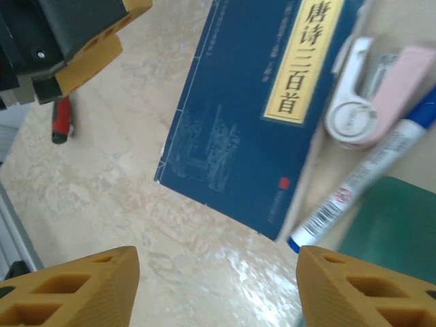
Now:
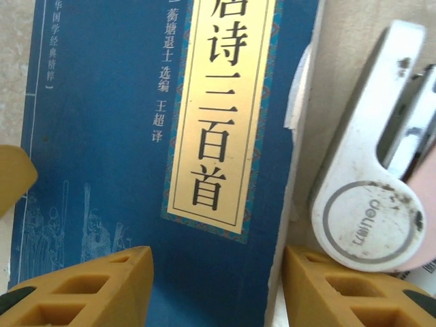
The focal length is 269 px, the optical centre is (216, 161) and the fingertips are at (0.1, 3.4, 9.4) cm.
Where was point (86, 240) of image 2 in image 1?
[213, 132]
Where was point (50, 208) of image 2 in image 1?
[195, 116]
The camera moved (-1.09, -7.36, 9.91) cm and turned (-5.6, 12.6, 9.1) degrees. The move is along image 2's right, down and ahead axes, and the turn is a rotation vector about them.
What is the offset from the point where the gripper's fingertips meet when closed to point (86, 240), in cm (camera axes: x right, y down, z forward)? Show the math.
In image 1: (213, 132)
Lens distortion: small
Corrected for the turn = (213, 132) rotated by (5.6, -12.6, -9.1) degrees = (145, 110)
Shift in y = 110 - 240 = -130 px
Pixels from centre = 110 - 161 = -51 px
Depth = (focal length · move down - pixels from centre · move ahead) / shift = (269 · (-7.36) - (-51) · 9.91) / (-130) = (-1979.84 - (-505.41)) / (-130) = -1474.43 / (-130) = 11.3 cm
Right of the camera = (x - centre x) · depth / focal length = (86 - 216) · 11.3 / 269 = -5.5 cm
Down from the camera = (y - centre y) · depth / focal length = (240 - 161) · 11.3 / 269 = 3.3 cm
From the fingertips = (right, down, depth) - fingertips = (-5.5, 3.3, 11.3) - (0.1, 3.4, 9.4) = (-5.6, -0.1, 1.9) cm
Between the fingers? no
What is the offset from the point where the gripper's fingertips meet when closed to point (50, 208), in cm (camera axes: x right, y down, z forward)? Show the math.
In image 1: (195, 116)
Lens distortion: small
Corrected for the turn = (195, 116) rotated by (5.6, -12.6, -9.1) degrees = (123, 95)
Shift in y = 95 - 208 = -113 px
Pixels from centre = 95 - 161 = -66 px
Depth = (focal length · move down - pixels from centre · move ahead) / shift = (269 · (-7.36) - (-66) · 9.91) / (-113) = (-1979.84 - (-654.06)) / (-113) = -1325.78 / (-113) = 11.7 cm
Right of the camera = (x - centre x) · depth / focal length = (50 - 216) · 11.7 / 269 = -7.2 cm
Down from the camera = (y - centre y) · depth / focal length = (208 - 161) · 11.7 / 269 = 2.0 cm
From the fingertips = (right, down, depth) - fingertips = (-7.2, 2.0, 11.7) - (0.1, 3.4, 9.4) = (-7.3, -1.4, 2.3) cm
Between the fingers? no
